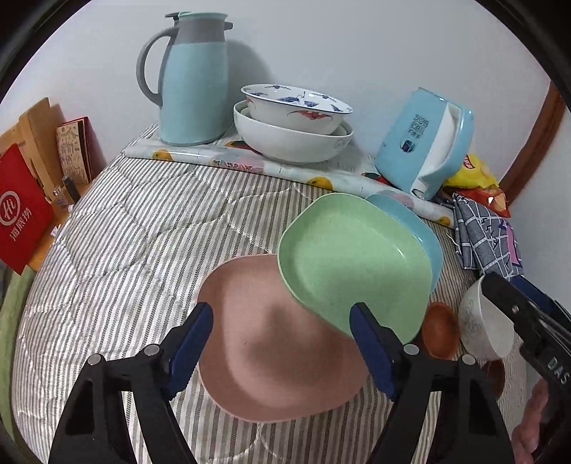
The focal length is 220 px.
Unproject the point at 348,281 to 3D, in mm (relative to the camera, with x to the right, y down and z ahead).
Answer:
(59, 30, 187)

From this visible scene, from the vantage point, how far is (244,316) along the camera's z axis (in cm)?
18.6

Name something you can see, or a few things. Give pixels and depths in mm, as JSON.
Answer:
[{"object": "pink plate", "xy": [275, 343], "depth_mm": 178}, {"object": "green plate", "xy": [352, 264], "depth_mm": 198}]

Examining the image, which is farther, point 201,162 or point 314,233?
point 201,162

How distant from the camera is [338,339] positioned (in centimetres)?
18.1

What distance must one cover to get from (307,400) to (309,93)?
1.531ft

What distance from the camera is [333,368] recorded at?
0.547 feet

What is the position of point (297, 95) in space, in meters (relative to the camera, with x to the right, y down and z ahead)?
(0.030, -0.296, 0.348)

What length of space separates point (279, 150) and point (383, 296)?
22.2 cm

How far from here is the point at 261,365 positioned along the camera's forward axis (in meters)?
0.17

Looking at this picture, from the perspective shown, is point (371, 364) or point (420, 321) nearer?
point (371, 364)

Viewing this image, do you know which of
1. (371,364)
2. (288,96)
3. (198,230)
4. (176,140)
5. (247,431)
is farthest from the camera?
(288,96)

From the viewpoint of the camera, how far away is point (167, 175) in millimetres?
279

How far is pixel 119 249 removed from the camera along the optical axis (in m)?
0.20

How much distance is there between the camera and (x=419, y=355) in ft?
0.21

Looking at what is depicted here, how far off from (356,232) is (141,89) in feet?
1.23

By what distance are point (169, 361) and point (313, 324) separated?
0.478ft

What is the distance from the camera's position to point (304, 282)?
181 millimetres
